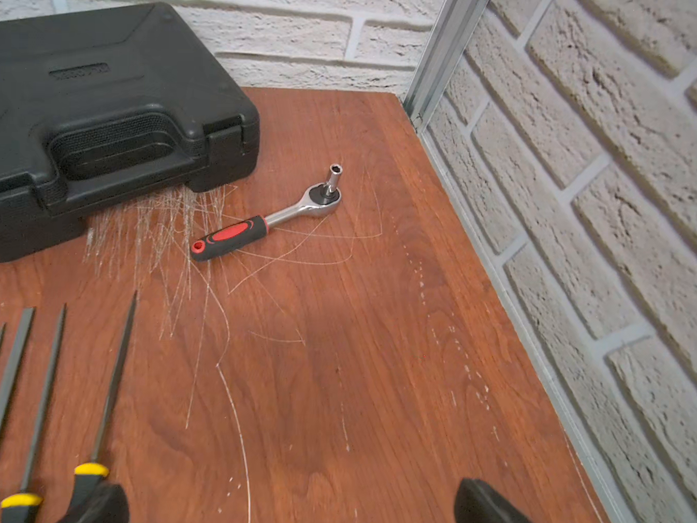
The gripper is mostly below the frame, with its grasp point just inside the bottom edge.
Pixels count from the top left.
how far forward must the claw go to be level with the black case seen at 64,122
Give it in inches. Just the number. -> 8.6
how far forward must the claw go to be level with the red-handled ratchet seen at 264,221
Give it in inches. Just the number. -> 9.3
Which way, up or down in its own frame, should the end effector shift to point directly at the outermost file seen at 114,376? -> down
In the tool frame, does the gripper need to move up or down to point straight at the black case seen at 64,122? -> up
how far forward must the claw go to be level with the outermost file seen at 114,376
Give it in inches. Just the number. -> 4.9
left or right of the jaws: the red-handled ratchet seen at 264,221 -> left
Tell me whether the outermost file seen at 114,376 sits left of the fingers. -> Yes
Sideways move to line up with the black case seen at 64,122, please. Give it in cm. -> left: 17.2
